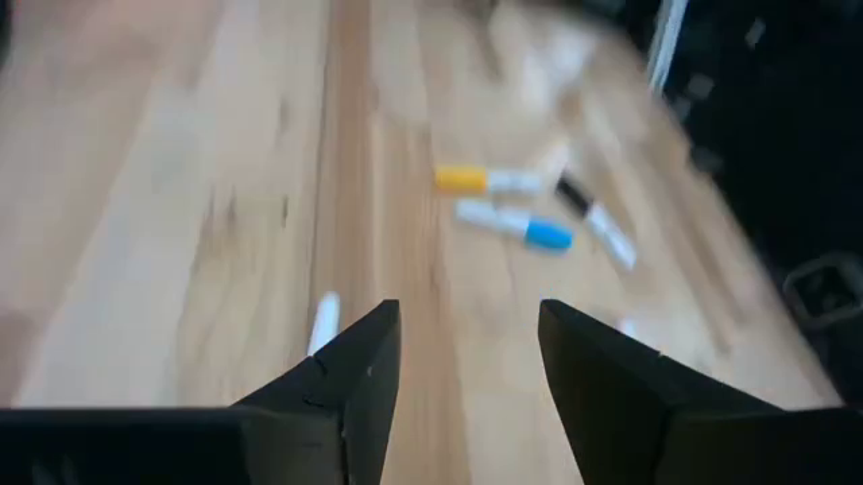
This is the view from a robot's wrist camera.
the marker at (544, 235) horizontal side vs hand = right
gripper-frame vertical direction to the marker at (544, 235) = down
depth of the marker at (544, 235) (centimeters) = 29
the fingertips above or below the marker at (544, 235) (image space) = below
